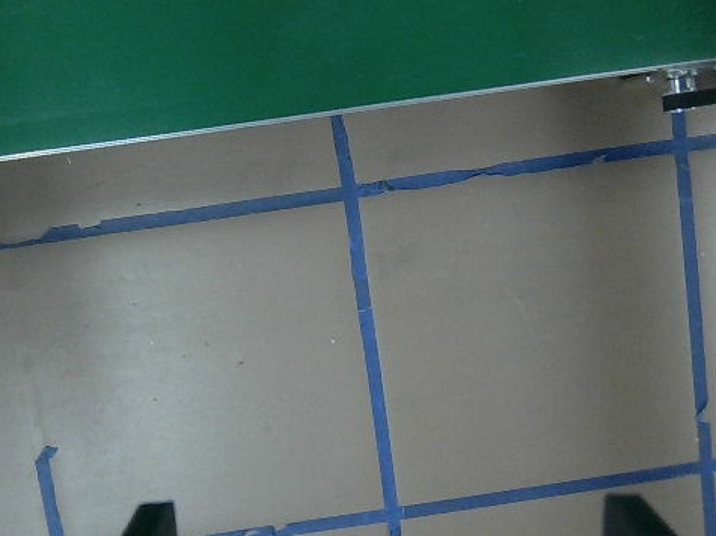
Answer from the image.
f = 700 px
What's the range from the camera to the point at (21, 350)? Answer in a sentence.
The picture puts the point at (21, 350) at a depth of 49.1 centimetres.

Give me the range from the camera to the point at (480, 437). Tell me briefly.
The depth at the point at (480, 437) is 52.3 centimetres.

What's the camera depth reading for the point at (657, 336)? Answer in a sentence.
In camera coordinates, the point at (657, 336) has a depth of 52.4 centimetres.

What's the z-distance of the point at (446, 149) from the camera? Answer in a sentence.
The distance from the camera to the point at (446, 149) is 49.5 centimetres.

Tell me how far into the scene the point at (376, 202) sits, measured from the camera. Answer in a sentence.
The range from the camera to the point at (376, 202) is 49.6 centimetres.

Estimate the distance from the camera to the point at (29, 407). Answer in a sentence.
The point at (29, 407) lies at roughly 49.7 centimetres from the camera.

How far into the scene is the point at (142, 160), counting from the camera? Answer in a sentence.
In camera coordinates, the point at (142, 160) has a depth of 48.0 centimetres.

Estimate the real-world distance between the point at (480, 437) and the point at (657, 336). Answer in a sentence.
A string stretched from the point at (480, 437) to the point at (657, 336) would measure 15.1 centimetres.

